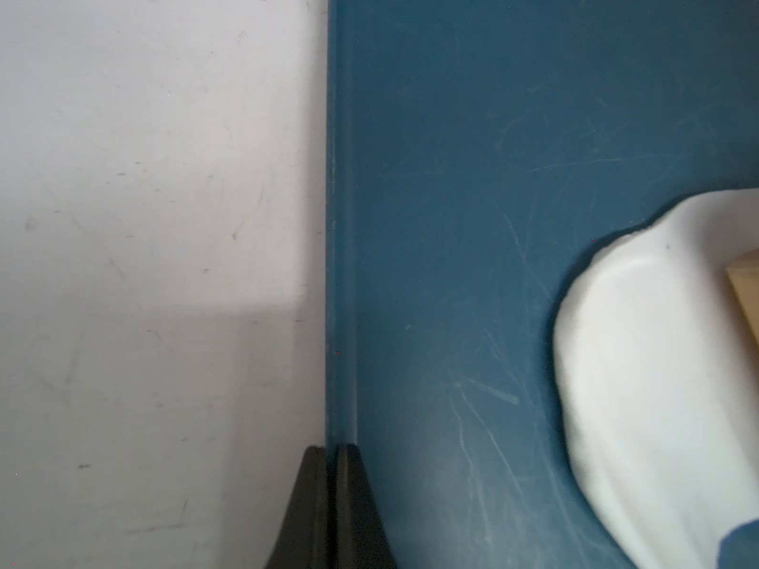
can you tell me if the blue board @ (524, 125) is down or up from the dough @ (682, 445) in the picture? up
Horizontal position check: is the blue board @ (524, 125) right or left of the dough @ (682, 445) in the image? left
